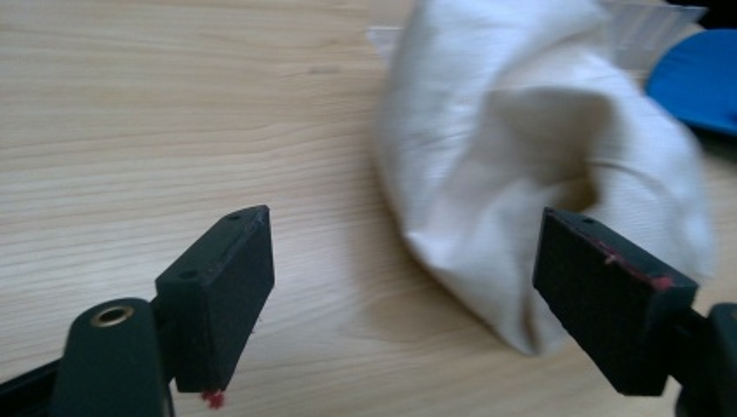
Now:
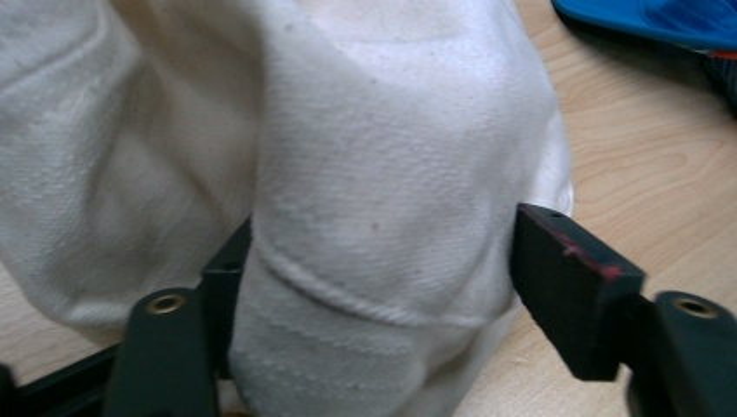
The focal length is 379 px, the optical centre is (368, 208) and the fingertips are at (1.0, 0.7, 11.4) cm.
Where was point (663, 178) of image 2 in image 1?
out of view
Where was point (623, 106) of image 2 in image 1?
[718, 186]
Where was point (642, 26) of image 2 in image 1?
[729, 128]
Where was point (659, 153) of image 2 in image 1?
[735, 225]
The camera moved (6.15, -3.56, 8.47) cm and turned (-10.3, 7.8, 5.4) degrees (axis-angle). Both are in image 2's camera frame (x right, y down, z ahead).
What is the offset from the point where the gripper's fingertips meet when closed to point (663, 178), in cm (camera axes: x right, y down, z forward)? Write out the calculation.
Match in image 1: out of view, so can't triangulate
Depth by eye ≈ 20.8 cm
Right of the camera ≈ 16.4 cm
Down from the camera ≈ -1.7 cm
Offset = (right, down, depth) - fingertips = (16.4, -1.7, 20.8) - (1.0, 0.7, 11.4) = (15.4, -2.4, 9.4) cm
If I closed now, would that point be between the fingertips? no
